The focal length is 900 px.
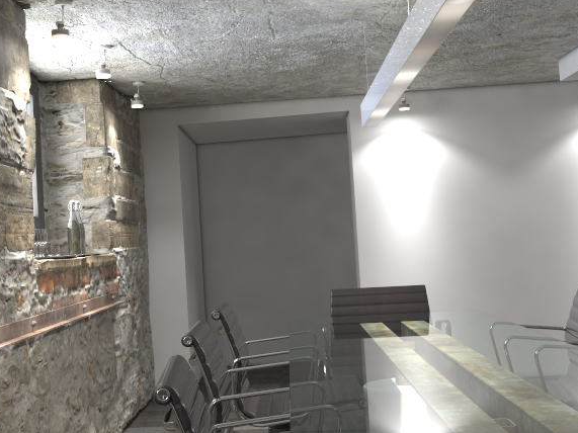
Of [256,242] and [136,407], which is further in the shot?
[256,242]

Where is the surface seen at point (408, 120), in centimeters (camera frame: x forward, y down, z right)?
(674, -71, 88)

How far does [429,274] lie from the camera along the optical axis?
6.71 metres

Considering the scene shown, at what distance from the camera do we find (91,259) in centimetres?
465

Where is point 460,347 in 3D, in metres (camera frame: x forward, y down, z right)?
(3.04, 0.43, 0.56)

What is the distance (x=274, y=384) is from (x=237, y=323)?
3082mm

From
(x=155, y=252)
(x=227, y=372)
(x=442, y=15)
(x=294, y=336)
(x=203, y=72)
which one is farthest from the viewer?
(x=155, y=252)

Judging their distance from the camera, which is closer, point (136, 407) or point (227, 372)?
point (227, 372)

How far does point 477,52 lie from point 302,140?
2858 millimetres

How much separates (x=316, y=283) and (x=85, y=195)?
10.4 feet

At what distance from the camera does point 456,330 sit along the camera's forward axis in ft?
11.7

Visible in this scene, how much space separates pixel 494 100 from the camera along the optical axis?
266 inches

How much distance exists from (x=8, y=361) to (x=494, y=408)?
6.38 feet

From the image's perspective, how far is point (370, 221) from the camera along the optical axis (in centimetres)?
672

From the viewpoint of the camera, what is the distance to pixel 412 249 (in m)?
6.72

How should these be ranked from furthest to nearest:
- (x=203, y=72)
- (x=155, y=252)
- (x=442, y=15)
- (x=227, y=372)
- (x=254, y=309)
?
(x=254, y=309)
(x=155, y=252)
(x=203, y=72)
(x=227, y=372)
(x=442, y=15)

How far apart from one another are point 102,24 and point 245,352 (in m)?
1.66

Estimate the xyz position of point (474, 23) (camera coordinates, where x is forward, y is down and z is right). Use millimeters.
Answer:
(4679, -989, 944)

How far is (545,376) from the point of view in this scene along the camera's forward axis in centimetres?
237

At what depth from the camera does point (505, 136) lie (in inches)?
265

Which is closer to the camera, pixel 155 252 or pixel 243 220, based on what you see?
pixel 155 252

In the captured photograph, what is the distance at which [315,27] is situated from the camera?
14.8ft

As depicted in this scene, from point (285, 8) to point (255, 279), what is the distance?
4.26 meters
